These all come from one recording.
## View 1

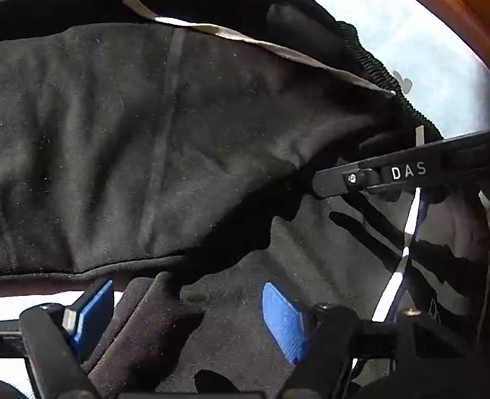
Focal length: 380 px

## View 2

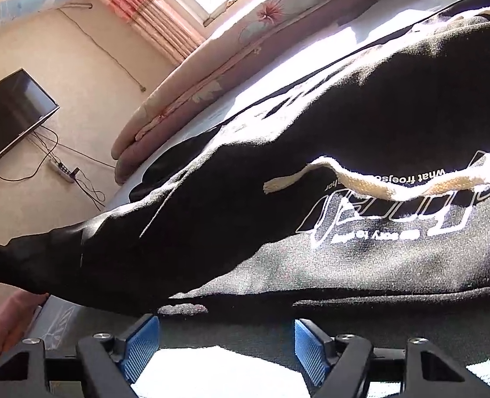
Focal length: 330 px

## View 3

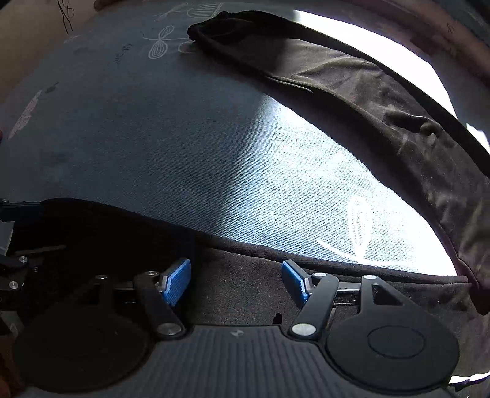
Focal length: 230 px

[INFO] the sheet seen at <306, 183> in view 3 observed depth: 213mm
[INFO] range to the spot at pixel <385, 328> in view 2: 118mm
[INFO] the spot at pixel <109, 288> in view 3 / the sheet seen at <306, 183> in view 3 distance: 187mm
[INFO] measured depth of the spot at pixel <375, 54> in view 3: 308mm
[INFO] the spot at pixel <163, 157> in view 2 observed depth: 693mm
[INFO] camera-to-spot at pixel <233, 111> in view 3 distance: 246mm
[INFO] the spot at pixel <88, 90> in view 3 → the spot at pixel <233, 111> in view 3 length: 263mm
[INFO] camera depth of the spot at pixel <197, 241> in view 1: 217mm
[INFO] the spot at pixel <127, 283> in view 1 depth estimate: 200mm
